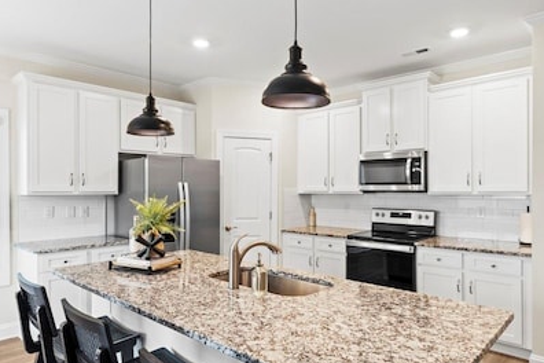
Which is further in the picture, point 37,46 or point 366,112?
point 366,112

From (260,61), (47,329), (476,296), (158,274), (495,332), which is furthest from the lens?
(260,61)

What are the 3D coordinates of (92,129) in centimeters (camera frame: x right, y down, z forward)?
(-176, -50, 414)

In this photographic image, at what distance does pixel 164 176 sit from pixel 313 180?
1.82 m

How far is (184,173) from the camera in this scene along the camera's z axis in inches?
169

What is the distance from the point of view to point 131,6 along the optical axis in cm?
298

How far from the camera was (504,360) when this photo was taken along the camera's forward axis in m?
3.22

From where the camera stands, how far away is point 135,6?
2982mm

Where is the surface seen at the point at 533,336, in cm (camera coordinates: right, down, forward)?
(198, 117, 298)

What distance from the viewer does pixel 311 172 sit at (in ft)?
16.5

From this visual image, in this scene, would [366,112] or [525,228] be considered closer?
[525,228]

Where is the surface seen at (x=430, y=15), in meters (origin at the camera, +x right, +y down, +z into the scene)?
(1.18, -1.22, 3.08)

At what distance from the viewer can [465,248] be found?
11.3 ft

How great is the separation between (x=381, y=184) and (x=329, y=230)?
37.5 inches

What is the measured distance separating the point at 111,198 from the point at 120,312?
2.49 m

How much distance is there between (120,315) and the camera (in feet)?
7.53

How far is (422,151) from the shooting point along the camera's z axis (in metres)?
4.07

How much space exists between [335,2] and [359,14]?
28cm

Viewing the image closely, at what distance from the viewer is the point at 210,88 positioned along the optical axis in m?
4.82

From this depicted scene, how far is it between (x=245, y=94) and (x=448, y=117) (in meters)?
2.30

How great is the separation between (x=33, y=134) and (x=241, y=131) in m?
2.10

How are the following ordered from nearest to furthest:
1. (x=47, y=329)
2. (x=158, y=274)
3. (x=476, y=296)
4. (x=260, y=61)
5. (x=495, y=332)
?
1. (x=495, y=332)
2. (x=47, y=329)
3. (x=158, y=274)
4. (x=476, y=296)
5. (x=260, y=61)

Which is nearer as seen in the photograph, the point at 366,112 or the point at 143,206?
the point at 143,206
